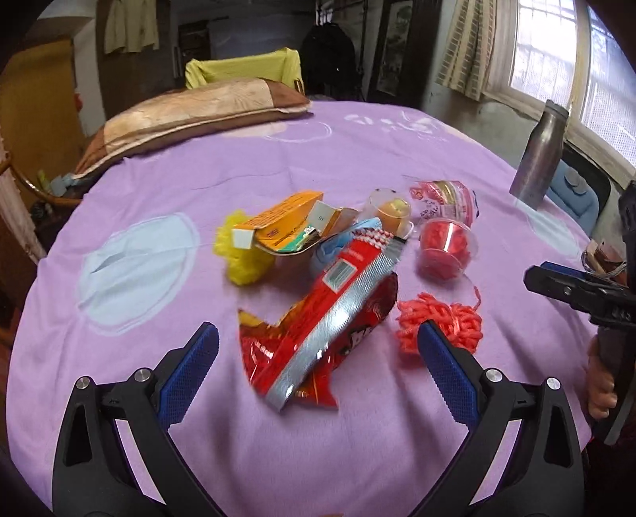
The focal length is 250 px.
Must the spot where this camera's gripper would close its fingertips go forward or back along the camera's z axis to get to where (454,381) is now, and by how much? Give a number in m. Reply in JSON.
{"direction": "back", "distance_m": 0.060}

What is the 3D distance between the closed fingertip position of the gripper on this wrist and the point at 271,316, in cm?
5.4

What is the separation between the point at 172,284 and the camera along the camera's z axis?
184 millimetres

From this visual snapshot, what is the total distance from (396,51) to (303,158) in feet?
5.99

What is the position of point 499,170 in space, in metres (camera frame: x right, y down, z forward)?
(0.406, -0.190, 0.419)

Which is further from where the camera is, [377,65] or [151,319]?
[377,65]

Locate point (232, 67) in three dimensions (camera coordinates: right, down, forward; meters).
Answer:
(-0.421, -0.907, 0.877)

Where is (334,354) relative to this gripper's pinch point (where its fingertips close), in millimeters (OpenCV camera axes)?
(9, 19, -7)

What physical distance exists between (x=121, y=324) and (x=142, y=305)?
1.06 inches

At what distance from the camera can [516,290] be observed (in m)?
0.20

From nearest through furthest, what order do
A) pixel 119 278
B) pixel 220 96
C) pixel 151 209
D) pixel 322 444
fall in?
pixel 322 444
pixel 119 278
pixel 151 209
pixel 220 96

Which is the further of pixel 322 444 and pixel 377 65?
pixel 377 65

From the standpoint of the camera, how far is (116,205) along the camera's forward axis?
264 mm

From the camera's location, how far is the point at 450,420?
0.12m

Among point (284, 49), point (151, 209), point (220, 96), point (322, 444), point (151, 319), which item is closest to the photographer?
point (322, 444)

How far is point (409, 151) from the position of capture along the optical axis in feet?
1.36

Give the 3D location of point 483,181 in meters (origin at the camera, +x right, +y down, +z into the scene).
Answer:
(0.292, -0.129, 0.351)

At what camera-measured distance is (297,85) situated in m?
1.02

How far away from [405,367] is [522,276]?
19.2 centimetres

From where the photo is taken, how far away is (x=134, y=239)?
22.0cm

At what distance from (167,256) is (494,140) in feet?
5.30

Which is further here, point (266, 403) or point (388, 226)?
point (388, 226)

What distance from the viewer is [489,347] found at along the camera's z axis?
15.3cm

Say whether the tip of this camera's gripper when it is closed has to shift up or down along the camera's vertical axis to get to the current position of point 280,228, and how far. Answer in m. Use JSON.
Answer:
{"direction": "up", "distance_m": 0.052}

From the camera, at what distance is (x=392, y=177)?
0.33m

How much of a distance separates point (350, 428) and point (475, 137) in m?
1.68

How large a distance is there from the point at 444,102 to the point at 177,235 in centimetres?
187.2
